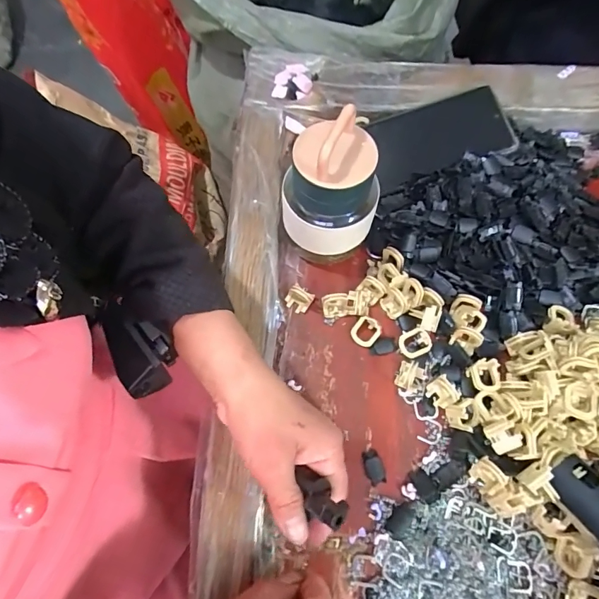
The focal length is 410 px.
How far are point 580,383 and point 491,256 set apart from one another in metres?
0.120

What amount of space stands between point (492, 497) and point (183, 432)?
0.262 meters

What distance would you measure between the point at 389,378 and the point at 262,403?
13.9cm

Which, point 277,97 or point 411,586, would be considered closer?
point 411,586

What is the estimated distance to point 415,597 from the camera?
0.275 m

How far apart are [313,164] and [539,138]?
0.860 feet

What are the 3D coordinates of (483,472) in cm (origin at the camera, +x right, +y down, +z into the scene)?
(13.4, 12.6, 29.7)

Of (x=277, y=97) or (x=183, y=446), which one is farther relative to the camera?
(x=277, y=97)

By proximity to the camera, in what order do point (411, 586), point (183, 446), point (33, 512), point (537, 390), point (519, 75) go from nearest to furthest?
point (33, 512), point (411, 586), point (537, 390), point (183, 446), point (519, 75)

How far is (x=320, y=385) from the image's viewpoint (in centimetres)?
34.0

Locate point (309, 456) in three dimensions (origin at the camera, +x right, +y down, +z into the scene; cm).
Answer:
(0.6, 9.6, 25.1)

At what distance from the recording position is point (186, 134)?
945 mm

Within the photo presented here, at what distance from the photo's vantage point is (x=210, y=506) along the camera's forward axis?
29.1 centimetres

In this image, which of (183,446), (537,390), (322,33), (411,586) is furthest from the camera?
(322,33)

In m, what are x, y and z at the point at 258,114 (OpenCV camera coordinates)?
(-0.043, -0.195, 0.432)

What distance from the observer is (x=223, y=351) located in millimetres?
255

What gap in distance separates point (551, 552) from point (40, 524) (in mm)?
320

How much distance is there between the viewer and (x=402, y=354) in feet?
1.131

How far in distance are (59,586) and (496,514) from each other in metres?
0.309

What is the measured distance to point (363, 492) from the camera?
0.308 metres

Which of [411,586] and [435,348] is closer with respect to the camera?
[411,586]

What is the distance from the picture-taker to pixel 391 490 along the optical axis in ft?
1.010

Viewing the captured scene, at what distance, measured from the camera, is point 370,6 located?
2.256ft
